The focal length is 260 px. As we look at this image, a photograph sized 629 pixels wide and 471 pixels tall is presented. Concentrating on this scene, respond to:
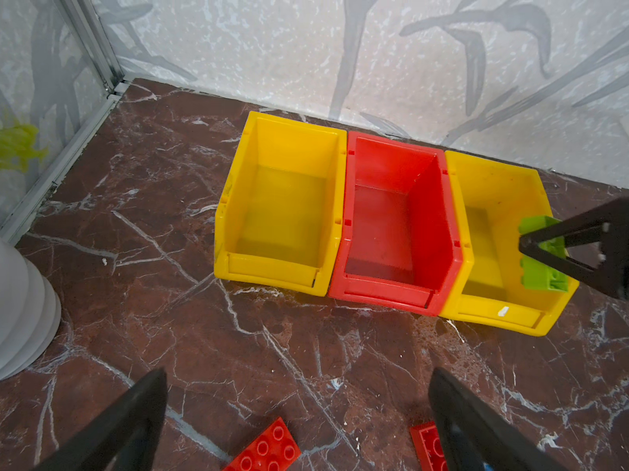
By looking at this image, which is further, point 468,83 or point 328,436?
point 468,83

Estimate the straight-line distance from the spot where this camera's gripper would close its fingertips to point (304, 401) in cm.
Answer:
19.5

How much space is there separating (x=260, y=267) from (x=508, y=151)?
47.9 cm

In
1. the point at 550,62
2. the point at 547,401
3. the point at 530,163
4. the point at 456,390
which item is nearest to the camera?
the point at 456,390

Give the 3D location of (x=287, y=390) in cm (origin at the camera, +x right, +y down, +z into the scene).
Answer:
(-2.7, 14.4, 26.1)

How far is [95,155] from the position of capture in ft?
1.10

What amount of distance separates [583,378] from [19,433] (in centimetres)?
56.8

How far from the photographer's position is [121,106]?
0.38 metres

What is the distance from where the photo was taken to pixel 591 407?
1.016 feet

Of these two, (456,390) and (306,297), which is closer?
(456,390)

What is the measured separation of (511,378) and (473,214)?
19.9 cm

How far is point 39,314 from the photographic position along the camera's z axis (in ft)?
0.69

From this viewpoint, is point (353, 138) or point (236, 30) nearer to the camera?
point (353, 138)

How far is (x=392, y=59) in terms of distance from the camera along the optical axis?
1.269ft

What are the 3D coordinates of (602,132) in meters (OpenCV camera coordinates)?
(0.443, -0.150, 0.440)

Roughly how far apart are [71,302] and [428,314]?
37.7 cm

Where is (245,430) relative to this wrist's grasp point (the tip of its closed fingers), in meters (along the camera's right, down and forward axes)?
(-0.057, 0.118, 0.147)

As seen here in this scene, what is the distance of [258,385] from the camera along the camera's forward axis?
0.848 feet

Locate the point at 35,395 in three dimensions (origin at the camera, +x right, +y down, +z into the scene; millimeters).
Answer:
(-252, 135, 222)

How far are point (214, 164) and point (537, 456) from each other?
383 mm

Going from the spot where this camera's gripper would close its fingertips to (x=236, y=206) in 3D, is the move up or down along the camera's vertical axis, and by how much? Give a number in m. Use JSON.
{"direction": "up", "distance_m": 0.080}

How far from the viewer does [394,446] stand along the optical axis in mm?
258

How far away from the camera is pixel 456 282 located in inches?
10.83

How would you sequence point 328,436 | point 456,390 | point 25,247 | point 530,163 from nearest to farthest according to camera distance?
point 456,390
point 328,436
point 25,247
point 530,163

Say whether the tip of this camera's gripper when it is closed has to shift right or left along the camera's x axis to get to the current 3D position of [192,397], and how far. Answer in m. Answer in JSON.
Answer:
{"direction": "left", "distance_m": 0.109}

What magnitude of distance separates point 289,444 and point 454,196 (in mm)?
283

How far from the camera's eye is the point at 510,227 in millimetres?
362
